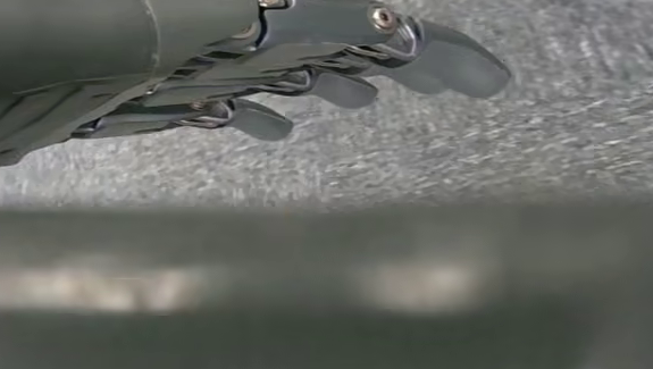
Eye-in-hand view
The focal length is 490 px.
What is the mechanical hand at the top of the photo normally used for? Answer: Gripping and handling objects
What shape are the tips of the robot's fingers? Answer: Rounded and flattened
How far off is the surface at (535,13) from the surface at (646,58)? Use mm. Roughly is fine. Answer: about 89 mm
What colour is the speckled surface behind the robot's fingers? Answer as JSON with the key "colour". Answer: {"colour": "grey"}
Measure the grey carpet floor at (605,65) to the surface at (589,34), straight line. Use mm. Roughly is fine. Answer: about 27 mm
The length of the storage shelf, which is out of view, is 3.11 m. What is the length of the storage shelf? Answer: 3.11 m
